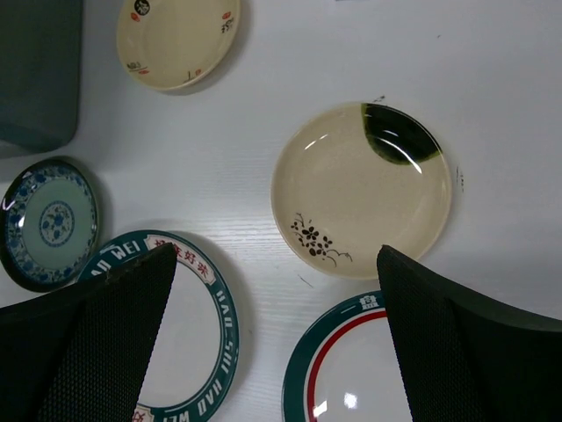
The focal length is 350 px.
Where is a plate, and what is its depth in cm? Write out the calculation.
Pixel: (362, 182)
Endpoints: (279, 228), (441, 152)
Apparent size = √((441 - 279)² + (228 - 152)²) = 179 px
Real size ≈ 15.0 cm
Depth = focal length · real size / apparent size = 350 · 15.0 / 179 = 29.3 cm
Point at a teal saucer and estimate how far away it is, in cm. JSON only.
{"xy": [49, 208], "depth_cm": 40.2}
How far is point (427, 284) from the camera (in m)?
0.098
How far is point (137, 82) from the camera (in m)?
0.389
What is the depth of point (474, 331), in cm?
7.1
